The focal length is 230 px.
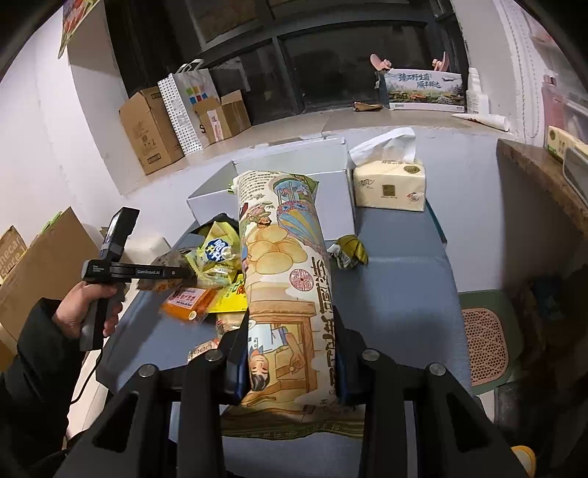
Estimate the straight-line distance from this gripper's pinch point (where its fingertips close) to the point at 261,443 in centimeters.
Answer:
15.5

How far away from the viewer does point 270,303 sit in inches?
3.18

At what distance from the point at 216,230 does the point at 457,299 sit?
0.352 metres

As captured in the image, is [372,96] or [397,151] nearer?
[397,151]

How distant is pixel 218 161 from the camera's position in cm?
58.9

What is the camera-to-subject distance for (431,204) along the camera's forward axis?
50.7cm

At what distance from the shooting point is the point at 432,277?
25.7cm

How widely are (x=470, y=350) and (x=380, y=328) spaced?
73.1cm

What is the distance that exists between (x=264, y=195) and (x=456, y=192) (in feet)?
1.899

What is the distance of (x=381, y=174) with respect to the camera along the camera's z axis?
35.0 cm

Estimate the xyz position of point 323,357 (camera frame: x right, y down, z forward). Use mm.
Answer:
(12, 36, 72)

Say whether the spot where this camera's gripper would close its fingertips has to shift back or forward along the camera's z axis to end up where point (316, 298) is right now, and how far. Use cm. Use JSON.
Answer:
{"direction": "back", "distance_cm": 4.5}

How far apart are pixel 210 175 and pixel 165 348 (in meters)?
0.519

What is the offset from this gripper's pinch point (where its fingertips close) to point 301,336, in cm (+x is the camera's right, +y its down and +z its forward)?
(0.3, -0.8, -5.5)

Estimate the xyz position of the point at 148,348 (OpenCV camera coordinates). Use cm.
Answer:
(-22.4, 14.8, 28.5)

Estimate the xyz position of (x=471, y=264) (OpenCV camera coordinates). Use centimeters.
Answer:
(61.7, 3.5, 58.5)

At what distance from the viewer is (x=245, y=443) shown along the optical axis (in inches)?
6.49

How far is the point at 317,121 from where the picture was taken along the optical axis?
62.2 cm

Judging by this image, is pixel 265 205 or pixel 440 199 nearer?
pixel 265 205

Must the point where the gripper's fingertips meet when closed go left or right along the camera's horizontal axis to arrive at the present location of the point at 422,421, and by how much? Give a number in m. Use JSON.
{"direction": "right", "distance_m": 0.042}

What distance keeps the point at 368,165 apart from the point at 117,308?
1.563 feet

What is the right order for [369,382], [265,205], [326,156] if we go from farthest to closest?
1. [326,156]
2. [265,205]
3. [369,382]

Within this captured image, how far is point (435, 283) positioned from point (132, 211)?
1.384 ft

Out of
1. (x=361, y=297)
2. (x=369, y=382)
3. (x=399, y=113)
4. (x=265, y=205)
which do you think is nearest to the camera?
(x=369, y=382)

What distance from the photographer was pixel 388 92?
1.844 feet

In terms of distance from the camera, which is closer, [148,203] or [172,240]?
[148,203]

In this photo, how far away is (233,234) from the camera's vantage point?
337mm
